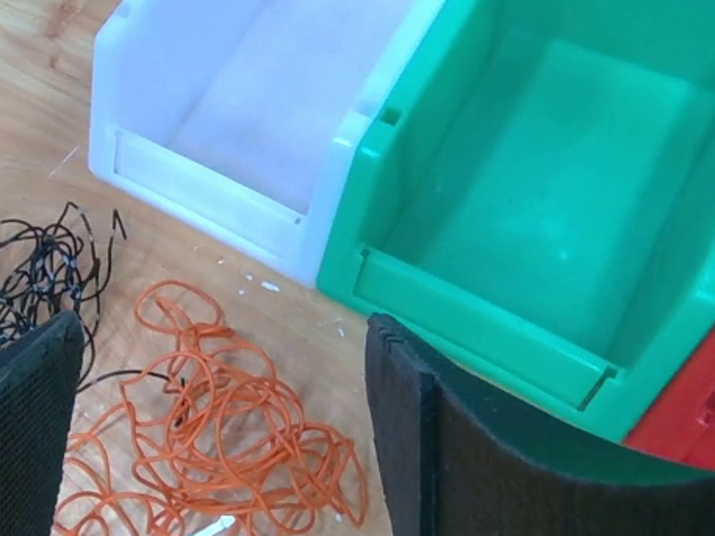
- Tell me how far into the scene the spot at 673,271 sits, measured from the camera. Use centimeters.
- Estimated at 25 centimeters.
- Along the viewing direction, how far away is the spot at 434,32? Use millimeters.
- That's 249 millimeters.
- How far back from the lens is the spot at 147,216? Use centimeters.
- 32 centimeters.
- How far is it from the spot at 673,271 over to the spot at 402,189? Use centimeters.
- Roughly 10 centimeters.
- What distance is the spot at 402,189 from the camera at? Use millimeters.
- 285 millimeters.
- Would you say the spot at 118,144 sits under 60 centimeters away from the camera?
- Yes.
